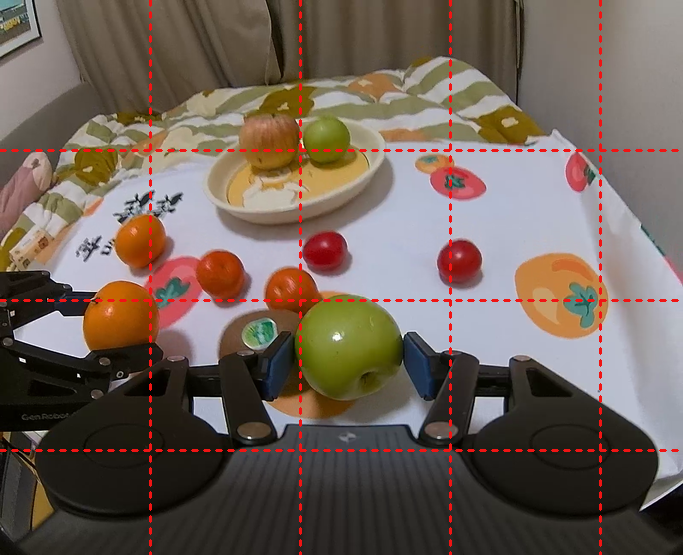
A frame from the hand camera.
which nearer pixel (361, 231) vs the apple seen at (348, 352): The apple seen at (348, 352).
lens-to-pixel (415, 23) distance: 1017 mm.
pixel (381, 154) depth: 300 mm.
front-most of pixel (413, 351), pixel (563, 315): Pixel (413, 351).
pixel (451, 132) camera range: 699 mm.
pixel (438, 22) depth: 999 mm.
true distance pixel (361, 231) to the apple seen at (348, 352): 172 mm.
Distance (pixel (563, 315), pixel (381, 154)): 220 mm.
